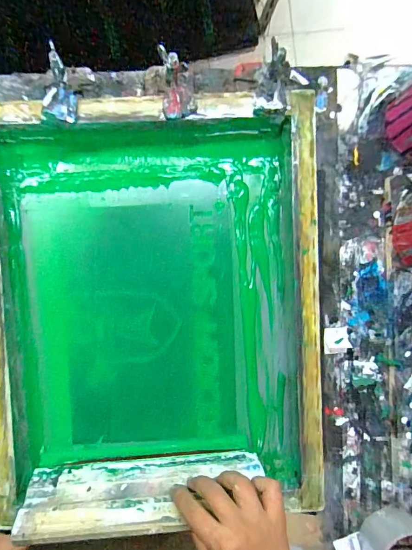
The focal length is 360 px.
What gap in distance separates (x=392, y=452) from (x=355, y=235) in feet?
0.951

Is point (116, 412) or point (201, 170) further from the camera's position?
point (201, 170)

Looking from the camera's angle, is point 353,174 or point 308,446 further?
point 353,174

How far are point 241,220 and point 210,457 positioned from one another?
0.984 ft

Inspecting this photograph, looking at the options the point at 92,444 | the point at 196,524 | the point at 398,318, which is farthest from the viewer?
the point at 398,318

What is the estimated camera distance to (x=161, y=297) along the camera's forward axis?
0.465 m

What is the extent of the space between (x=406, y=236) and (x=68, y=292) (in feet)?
1.361

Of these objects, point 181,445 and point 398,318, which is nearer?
point 181,445

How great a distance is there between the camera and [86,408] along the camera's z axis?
43.5cm

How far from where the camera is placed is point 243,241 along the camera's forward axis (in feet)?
1.586

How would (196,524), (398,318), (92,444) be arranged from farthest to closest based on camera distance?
(398,318), (92,444), (196,524)

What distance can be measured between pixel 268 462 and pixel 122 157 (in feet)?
1.430

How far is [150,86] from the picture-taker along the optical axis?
488 millimetres

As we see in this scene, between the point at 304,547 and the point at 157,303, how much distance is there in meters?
0.383

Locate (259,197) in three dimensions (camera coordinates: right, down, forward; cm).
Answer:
(6.5, -9.3, 49.1)

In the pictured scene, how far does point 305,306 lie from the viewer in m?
0.446

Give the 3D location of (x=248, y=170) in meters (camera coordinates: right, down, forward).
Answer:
(0.050, -0.128, 0.493)

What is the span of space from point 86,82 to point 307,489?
0.579m

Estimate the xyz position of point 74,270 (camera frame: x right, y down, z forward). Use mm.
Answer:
(-173, -4, 458)

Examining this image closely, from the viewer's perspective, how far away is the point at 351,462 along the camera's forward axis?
469mm

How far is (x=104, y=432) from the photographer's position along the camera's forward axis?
0.431 meters

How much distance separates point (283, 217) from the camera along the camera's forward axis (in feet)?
1.609

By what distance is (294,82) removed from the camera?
0.512 m
